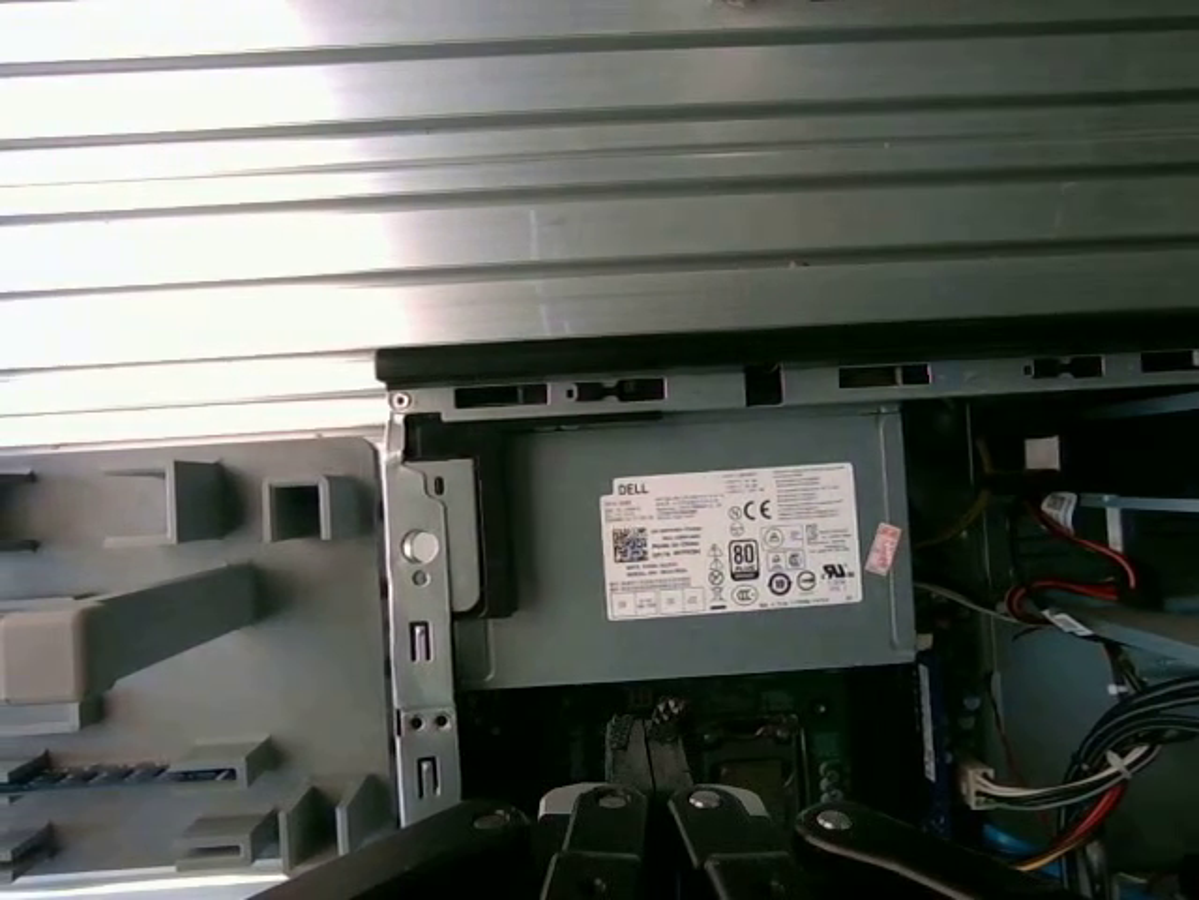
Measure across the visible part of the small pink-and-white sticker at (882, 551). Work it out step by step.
Real size ≈ 1.5 cm
Edge pixels: (875, 574), (891, 526)
Size in the image = √((891 - 875)² + (574 - 526)²) = 51 px
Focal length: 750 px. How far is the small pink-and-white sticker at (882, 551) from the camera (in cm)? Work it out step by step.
Depth = focal length × real size / size in the image = 750 × 1.5 / 51 = 22.1 cm
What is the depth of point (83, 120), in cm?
38.1
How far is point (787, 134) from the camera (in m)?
0.388
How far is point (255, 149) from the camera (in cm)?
38.2
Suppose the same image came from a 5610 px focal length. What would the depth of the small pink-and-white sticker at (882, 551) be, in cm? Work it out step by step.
Depth = focal length × real size / size in the image = 5610 × 1.5 / 51 = 165.0 cm
